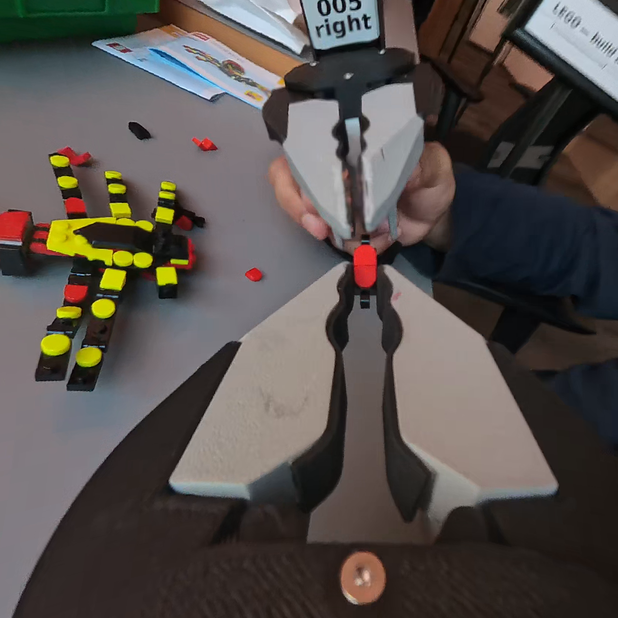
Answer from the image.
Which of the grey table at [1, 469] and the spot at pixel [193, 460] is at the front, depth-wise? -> the spot at pixel [193, 460]
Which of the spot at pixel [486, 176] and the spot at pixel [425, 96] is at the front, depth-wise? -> the spot at pixel [425, 96]
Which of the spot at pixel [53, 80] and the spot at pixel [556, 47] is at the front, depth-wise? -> the spot at pixel [53, 80]
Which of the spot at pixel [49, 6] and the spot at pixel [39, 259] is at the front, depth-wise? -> the spot at pixel [39, 259]
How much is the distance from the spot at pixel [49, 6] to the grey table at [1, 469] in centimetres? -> 33.2 cm
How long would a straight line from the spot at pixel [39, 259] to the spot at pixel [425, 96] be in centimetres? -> 19.7 cm
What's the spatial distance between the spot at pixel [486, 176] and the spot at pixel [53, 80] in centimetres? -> 34.5 cm
